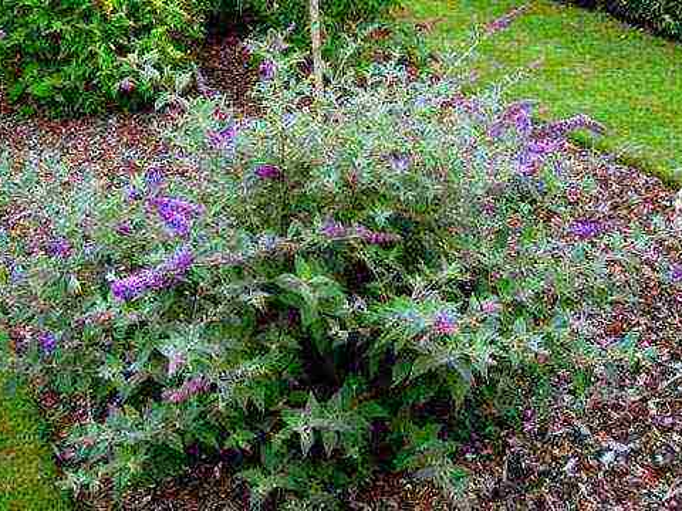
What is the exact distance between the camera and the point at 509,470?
3.12 m

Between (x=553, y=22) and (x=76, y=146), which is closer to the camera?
(x=76, y=146)

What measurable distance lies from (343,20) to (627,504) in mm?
4393

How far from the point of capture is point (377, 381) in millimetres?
2928

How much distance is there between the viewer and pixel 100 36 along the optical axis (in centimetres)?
606

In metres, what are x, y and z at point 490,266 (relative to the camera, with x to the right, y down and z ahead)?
(0.48, 0.03, 2.88)

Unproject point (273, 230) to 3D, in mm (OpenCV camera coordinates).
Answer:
(-213, -78, 2823)

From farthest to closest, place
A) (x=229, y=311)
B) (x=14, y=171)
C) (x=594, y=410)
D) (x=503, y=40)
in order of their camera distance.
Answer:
(x=503, y=40) → (x=14, y=171) → (x=594, y=410) → (x=229, y=311)

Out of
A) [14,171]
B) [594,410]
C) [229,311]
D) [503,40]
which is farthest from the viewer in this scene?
[503,40]

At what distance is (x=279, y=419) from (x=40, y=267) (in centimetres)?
101

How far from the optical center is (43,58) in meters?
6.49

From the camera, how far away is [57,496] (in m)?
3.19

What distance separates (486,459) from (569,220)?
66.1 inches

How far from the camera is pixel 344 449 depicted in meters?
2.87

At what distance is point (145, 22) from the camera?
622cm

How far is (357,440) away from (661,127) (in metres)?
3.81

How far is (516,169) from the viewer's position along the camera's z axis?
9.58 feet

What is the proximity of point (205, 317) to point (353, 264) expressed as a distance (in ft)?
1.77

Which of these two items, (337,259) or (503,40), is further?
(503,40)

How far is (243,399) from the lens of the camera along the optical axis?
8.38 feet

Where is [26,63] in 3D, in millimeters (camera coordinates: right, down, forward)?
(-2282, -1396, 6472)

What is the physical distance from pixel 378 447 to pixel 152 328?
2.96 feet
